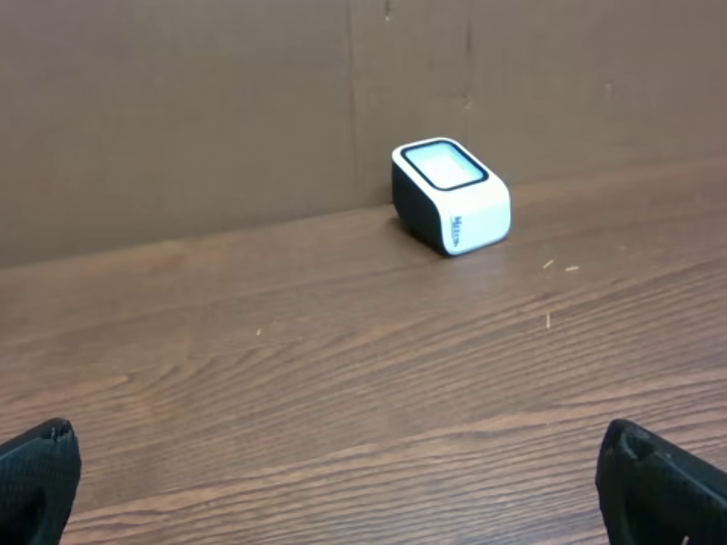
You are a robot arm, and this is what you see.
1. Does the camera see the surface at (34, 512) from a shorter distance than the cardboard wall at pixel (147, 123)? Write 'unknown' for anything that's not in the picture.
Yes.
